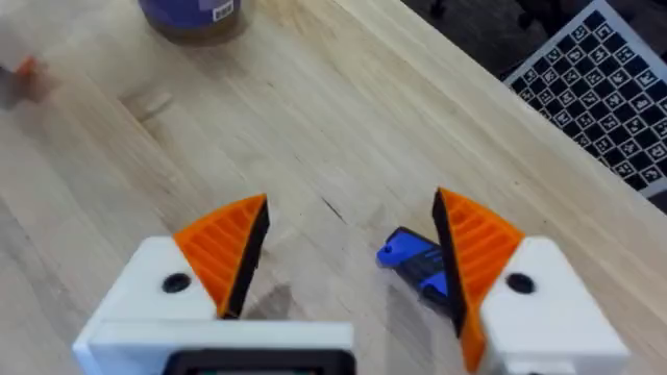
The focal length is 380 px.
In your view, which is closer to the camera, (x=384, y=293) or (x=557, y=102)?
(x=384, y=293)

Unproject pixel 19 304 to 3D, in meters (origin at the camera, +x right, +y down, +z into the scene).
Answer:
(-0.266, 0.103, 0.318)

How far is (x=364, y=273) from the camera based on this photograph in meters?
0.378

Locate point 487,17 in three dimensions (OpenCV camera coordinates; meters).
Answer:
(0.800, -0.887, 2.044)

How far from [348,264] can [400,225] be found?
0.072 meters

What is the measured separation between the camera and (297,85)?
0.471m

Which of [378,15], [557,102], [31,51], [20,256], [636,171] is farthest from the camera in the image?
[557,102]

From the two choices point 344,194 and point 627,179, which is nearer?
point 344,194

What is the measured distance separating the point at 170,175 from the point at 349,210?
0.619ft

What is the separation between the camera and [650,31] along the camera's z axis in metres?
2.209

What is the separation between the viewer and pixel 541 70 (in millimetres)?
1391

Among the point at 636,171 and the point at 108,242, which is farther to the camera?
the point at 636,171

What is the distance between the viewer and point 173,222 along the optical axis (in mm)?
370

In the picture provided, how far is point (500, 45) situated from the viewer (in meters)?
1.960

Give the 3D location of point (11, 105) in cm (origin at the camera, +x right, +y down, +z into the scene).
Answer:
(-34.0, -8.0, 39.7)

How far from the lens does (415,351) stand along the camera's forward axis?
0.353m

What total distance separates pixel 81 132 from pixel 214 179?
146 millimetres

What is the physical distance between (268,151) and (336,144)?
0.255 feet

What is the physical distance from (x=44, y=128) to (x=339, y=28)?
0.369 meters

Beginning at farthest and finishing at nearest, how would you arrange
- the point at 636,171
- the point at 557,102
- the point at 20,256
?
the point at 557,102, the point at 636,171, the point at 20,256

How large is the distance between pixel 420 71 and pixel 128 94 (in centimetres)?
36.1

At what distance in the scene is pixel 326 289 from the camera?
0.366 m

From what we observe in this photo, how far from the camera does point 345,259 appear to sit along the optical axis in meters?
0.381
